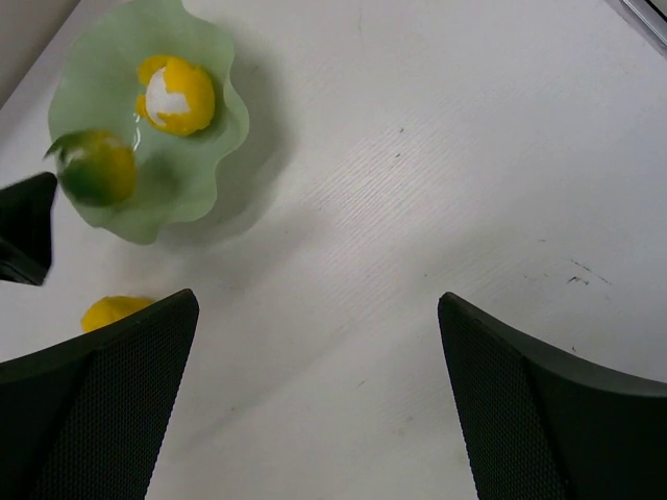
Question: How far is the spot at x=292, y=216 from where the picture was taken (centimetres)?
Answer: about 39.1 centimetres

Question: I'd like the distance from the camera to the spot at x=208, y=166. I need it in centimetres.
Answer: about 40.7 centimetres

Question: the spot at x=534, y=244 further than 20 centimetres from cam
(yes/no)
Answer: yes

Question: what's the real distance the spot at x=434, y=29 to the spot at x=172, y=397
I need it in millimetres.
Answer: about 345 millimetres

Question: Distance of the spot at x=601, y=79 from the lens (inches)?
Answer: about 11.9 inches

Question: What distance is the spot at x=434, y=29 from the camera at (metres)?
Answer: about 0.341 metres

